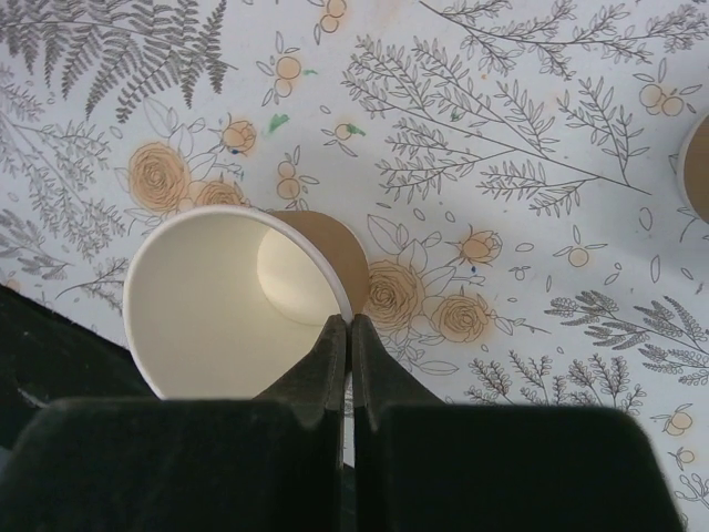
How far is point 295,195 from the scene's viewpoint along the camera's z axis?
235mm

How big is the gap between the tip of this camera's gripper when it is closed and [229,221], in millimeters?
65

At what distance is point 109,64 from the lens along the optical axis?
0.24 meters

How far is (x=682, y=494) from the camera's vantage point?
225mm

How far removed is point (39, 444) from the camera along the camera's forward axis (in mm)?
32

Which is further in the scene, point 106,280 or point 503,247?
point 106,280

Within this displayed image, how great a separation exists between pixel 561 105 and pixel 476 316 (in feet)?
0.36

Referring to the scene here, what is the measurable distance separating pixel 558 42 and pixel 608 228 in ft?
0.29

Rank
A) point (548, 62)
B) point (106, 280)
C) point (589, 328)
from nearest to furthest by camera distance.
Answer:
point (548, 62) → point (589, 328) → point (106, 280)

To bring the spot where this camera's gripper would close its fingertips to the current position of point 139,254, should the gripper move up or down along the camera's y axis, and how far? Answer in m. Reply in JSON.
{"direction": "up", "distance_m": 0.025}

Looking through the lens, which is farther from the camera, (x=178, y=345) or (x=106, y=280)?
(x=106, y=280)

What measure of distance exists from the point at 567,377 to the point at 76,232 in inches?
11.78

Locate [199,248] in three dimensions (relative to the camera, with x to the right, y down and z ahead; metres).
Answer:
(-0.062, -0.009, 0.173)

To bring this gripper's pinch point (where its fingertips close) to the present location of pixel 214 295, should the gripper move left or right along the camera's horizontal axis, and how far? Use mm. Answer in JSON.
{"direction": "left", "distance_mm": 62}

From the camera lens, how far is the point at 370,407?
0.244 feet

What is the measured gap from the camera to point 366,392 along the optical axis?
0.273ft

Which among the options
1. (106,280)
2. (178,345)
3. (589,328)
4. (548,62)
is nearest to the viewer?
(178,345)

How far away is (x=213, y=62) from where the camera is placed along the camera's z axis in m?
0.23

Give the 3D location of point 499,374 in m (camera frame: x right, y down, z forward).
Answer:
(0.077, 0.055, 0.232)

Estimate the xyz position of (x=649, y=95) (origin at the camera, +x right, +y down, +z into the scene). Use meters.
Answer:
(0.131, -0.078, 0.191)

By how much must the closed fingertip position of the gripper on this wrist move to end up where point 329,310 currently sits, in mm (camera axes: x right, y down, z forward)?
(-12, 1, 73)

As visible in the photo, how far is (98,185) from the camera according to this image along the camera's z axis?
260 millimetres

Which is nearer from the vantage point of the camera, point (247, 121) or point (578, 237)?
point (578, 237)

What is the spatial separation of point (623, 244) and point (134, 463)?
0.23 meters

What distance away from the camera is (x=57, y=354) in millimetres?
297

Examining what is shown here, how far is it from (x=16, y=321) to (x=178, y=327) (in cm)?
20.4

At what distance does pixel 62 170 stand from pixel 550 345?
29.9cm
